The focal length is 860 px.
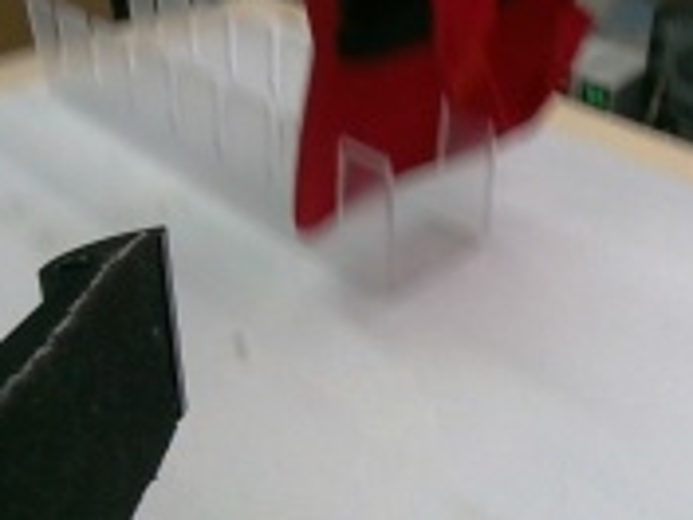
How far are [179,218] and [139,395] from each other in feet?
1.134

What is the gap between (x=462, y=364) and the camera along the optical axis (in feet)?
1.102

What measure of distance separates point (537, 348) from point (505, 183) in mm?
131

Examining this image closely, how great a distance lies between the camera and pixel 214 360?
345 millimetres

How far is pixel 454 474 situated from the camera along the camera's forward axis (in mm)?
291

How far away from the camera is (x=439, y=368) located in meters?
0.334

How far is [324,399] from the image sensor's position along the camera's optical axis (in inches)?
12.75

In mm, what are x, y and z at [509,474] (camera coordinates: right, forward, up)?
(56, 290, -73)

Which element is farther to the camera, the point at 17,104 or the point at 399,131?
the point at 17,104

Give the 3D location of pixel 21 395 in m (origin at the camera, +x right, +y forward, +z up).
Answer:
(-0.025, 0.069, -0.010)

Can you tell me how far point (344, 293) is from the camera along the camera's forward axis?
37.5 centimetres

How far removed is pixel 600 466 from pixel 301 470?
0.337 feet

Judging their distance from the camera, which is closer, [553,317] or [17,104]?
[553,317]

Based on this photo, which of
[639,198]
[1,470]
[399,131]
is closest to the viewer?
[1,470]

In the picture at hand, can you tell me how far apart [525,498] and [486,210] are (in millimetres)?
176

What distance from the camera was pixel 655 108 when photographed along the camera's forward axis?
1.677 m

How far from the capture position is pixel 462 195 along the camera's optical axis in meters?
0.438

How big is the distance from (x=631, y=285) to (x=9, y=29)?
1771 millimetres

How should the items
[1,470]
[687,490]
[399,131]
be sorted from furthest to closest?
[399,131]
[687,490]
[1,470]

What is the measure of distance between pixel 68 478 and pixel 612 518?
0.767ft

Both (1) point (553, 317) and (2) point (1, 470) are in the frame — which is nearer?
(2) point (1, 470)

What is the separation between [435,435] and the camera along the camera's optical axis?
0.306 meters

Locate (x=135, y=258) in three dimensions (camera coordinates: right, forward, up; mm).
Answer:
(-22, 92, 0)
